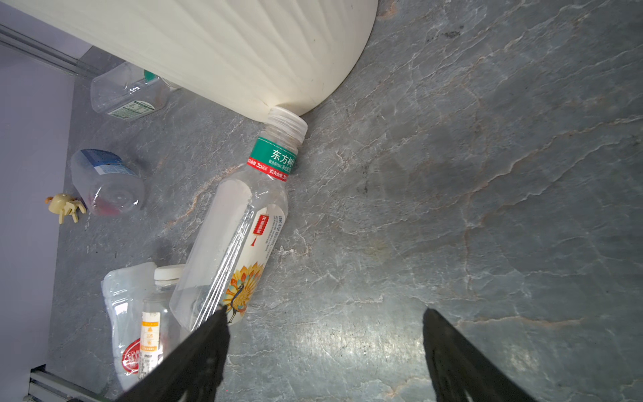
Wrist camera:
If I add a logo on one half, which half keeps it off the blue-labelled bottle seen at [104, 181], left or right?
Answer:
right
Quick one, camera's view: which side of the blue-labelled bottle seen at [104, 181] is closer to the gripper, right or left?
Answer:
right
